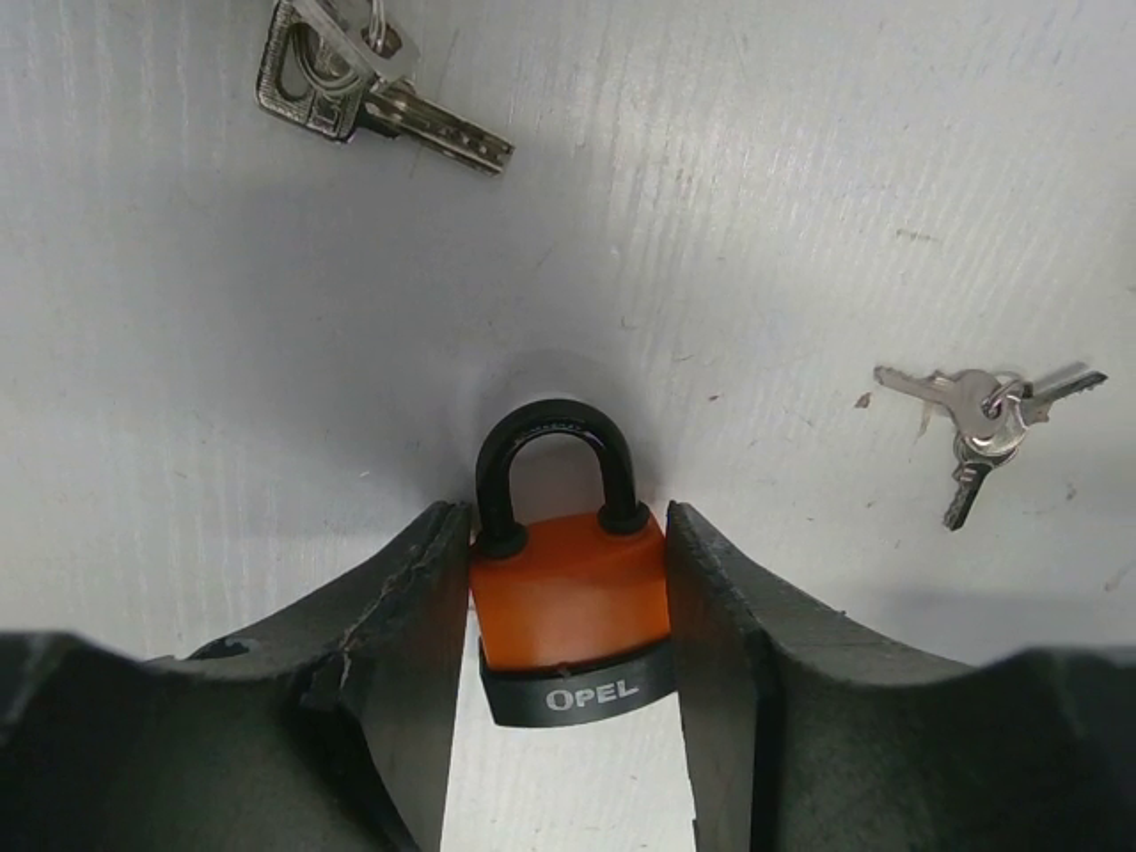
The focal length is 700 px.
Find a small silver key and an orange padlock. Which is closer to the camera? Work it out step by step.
Small silver key: pixel (341, 105), depth ≈ 10.8 cm
Orange padlock: pixel (570, 590), depth ≈ 14.0 cm
Comparison: 10.8 < 14.0
Answer: small silver key
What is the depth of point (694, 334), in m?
0.14
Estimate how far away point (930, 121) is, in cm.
12.7
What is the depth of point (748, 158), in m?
0.12
